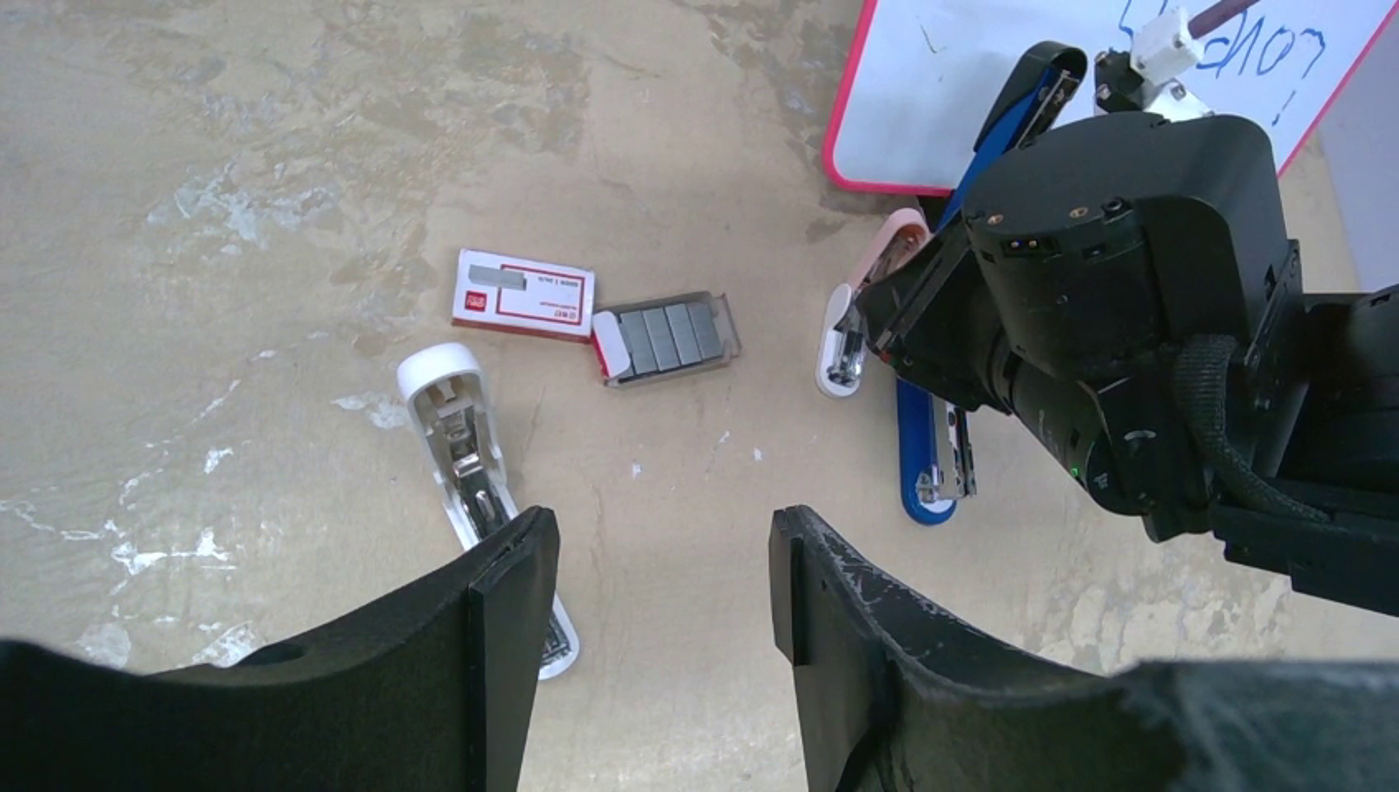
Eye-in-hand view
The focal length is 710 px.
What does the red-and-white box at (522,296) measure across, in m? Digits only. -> 0.038
